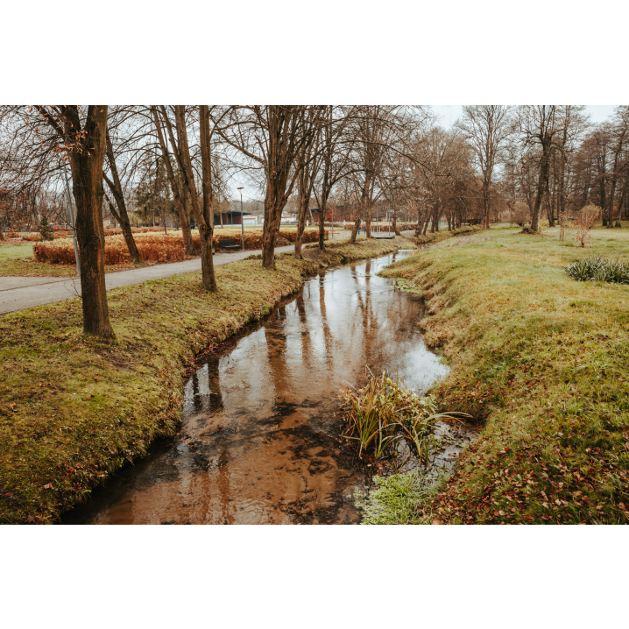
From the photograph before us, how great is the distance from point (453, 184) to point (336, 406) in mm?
33370

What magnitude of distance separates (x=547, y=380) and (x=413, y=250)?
95.4 feet

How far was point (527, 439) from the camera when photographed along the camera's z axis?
423cm

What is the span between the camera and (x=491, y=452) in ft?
14.6

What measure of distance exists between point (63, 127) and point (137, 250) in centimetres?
1316

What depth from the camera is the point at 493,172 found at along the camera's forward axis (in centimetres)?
4159

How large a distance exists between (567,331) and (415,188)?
30.3ft

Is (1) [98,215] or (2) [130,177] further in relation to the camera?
(2) [130,177]

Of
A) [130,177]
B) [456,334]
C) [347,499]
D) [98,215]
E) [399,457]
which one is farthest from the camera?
[130,177]

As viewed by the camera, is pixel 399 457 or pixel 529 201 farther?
pixel 529 201

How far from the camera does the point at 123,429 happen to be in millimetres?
5082

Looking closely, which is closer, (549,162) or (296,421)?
(296,421)

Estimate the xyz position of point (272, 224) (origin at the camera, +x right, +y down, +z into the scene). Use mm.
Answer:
(-1738, -3672, 15812)

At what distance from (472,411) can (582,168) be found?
147ft

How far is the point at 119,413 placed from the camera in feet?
17.1

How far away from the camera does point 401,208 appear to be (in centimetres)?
1697

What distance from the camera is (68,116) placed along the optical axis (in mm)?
5746

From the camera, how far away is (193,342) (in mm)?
8680

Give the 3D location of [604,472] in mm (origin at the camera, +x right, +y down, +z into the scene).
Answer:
(2609, 1425, 3484)

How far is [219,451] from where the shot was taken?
5.26 meters

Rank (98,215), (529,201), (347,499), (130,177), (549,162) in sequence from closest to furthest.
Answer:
(347,499), (98,215), (130,177), (549,162), (529,201)

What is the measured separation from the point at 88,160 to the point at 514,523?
7214mm

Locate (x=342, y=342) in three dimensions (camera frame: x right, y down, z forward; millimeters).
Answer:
(697, 719, 9766)
